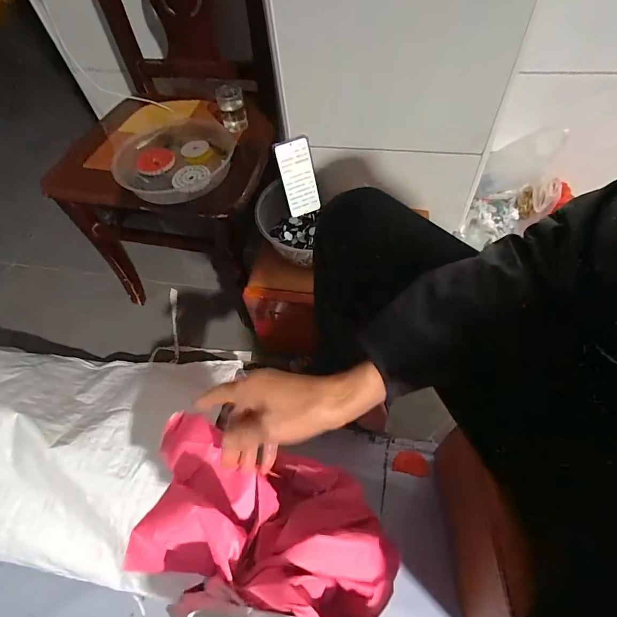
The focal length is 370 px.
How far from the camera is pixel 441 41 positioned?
0.761 metres

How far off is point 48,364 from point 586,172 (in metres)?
1.580

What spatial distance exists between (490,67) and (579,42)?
17.2cm

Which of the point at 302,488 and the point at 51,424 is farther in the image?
the point at 51,424

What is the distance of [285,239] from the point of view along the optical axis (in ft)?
2.523

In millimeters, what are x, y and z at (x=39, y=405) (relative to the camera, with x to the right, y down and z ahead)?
(-517, 185, 713)

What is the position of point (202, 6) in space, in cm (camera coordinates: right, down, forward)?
(-20.9, -59.4, 73.1)

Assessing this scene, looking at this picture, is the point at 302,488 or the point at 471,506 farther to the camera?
the point at 471,506

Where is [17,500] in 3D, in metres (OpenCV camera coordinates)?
(-0.518, 0.342, 0.661)

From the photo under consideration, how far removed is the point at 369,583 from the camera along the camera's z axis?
0.379m

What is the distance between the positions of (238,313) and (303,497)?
25.45 inches

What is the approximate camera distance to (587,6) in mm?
716

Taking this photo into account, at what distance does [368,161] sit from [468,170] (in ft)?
0.669

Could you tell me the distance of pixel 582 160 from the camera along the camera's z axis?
1121mm

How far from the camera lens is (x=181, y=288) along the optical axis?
1.066 meters

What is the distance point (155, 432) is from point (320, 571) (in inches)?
18.00

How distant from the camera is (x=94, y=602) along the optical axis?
69.5 cm

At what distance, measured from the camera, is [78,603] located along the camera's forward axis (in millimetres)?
697

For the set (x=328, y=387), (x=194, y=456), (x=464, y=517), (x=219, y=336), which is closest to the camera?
(x=328, y=387)

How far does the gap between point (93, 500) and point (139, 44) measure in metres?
0.953

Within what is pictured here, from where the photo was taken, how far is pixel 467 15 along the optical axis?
2.306 feet

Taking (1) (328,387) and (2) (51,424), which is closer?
(1) (328,387)

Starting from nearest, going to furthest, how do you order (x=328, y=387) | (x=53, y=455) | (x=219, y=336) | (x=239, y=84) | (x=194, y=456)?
(x=328, y=387)
(x=194, y=456)
(x=53, y=455)
(x=239, y=84)
(x=219, y=336)
